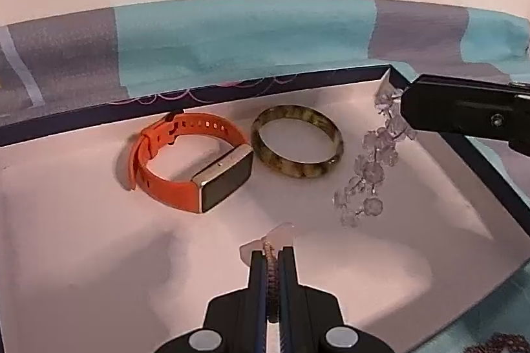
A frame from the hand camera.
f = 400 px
The true width of the orange watch at 216,181 is 67 mm.
The camera depth at the orange watch at 216,181 is 203 mm.
